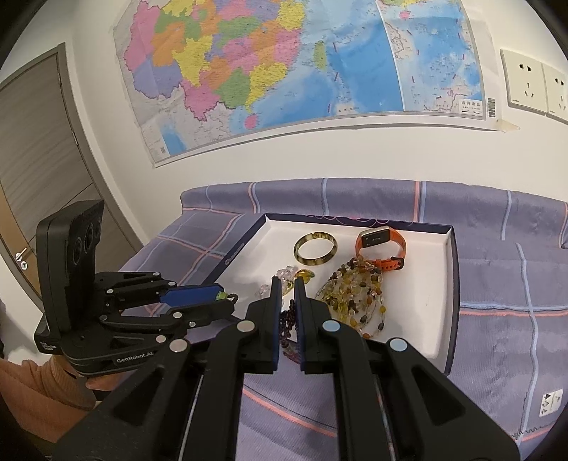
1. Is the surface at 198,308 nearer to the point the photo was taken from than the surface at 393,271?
yes
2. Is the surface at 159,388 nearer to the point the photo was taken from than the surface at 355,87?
yes
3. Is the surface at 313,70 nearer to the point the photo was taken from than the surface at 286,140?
yes
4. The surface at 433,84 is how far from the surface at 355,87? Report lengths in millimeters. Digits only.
119
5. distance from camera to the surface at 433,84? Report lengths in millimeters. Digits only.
200
